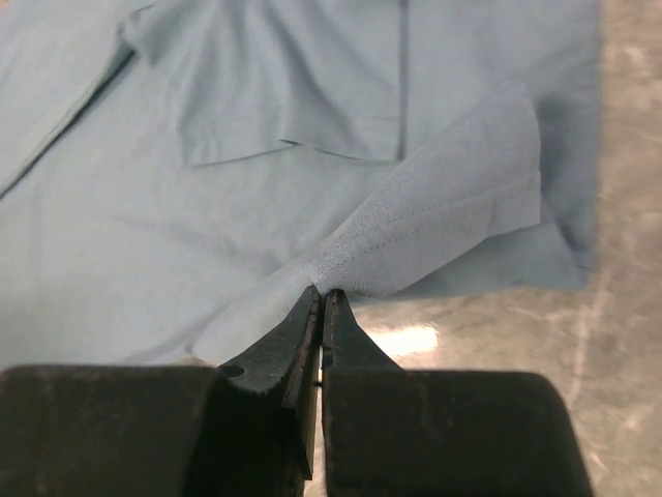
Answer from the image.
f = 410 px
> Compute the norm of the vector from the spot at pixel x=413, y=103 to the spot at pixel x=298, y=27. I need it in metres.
~0.091 metres
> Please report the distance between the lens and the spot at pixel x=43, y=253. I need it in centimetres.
~37.7 centimetres
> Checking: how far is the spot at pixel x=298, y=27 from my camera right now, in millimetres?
~257 millimetres
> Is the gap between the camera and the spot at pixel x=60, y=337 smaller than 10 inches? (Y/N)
N
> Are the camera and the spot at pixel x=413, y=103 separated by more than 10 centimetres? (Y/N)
Y
